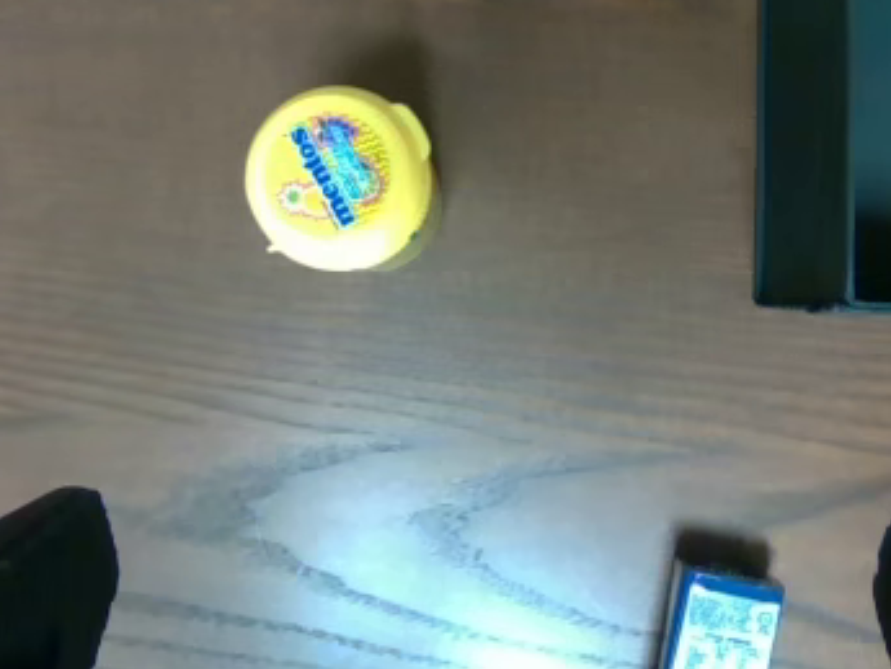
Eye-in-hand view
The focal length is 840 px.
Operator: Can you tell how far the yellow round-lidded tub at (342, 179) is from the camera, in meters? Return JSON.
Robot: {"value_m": 0.250}
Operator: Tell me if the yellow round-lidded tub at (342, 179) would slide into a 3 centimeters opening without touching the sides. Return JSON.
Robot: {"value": false}
